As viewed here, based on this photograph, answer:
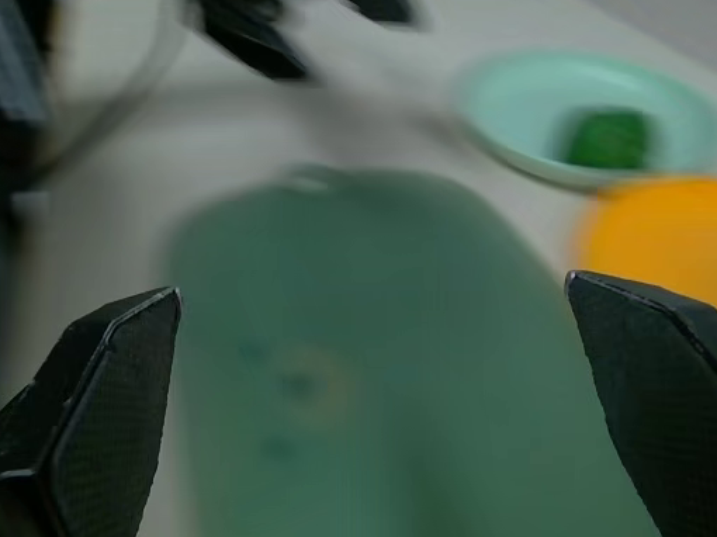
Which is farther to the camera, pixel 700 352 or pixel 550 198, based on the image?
pixel 550 198

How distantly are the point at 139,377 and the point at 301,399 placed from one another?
0.577 ft

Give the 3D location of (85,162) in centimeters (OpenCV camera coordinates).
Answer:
(-18.9, -7.4, 37.0)

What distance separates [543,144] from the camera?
42.6 centimetres

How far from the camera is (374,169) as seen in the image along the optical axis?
1.264 feet

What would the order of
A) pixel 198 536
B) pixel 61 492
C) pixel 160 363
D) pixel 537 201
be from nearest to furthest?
pixel 61 492
pixel 160 363
pixel 198 536
pixel 537 201

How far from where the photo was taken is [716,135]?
1.461 ft

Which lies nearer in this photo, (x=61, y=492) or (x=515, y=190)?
(x=61, y=492)

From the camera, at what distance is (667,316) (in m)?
0.076

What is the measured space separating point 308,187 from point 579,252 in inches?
6.71

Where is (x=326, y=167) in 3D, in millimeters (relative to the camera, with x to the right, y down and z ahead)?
(-22, -69, 382)

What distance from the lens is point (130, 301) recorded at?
0.084 m

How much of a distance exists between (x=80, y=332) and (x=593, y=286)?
0.080m

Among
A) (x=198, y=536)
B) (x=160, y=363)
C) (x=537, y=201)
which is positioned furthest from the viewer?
(x=537, y=201)

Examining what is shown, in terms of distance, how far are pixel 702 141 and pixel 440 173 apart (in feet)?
0.704

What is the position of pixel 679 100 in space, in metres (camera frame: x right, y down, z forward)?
(0.263, -0.138, 0.470)

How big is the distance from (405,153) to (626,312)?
0.330 m

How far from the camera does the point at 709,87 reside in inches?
20.57

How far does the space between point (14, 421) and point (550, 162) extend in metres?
0.368

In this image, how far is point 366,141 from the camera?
412 mm

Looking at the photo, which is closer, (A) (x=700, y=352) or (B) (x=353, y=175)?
(A) (x=700, y=352)

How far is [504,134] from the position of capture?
43.5 cm

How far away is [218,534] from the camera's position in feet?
0.665
